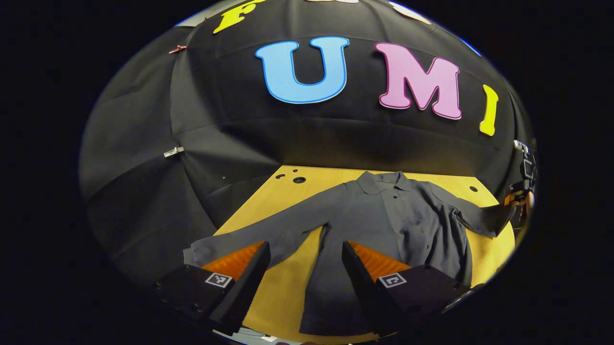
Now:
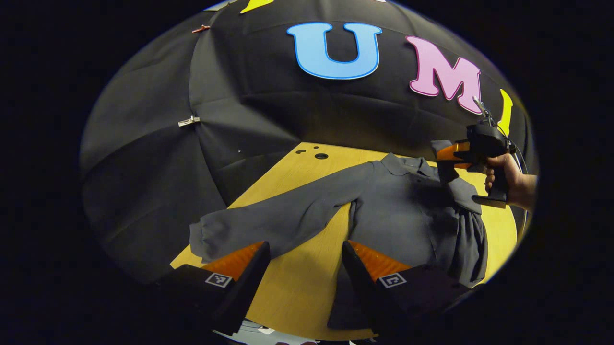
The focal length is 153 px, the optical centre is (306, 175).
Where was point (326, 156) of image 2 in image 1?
[304, 179]
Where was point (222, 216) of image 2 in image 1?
[209, 242]
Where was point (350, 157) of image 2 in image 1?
[327, 179]
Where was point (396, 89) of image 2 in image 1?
[367, 106]
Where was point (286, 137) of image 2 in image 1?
[266, 162]
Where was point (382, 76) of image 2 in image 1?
[351, 94]
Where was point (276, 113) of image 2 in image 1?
[254, 140]
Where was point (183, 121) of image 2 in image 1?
[169, 152]
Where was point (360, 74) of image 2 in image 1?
[328, 95]
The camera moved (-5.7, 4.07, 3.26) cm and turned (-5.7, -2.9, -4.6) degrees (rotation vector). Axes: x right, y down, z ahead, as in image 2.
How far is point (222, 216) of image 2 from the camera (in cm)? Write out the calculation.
In image 1: (209, 242)
Lens distortion: too large to triangulate
Depth ~ 29.7 cm
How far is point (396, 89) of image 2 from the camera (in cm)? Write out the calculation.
In image 1: (367, 106)
Lens distortion: too large to triangulate
Depth ~ 37.3 cm
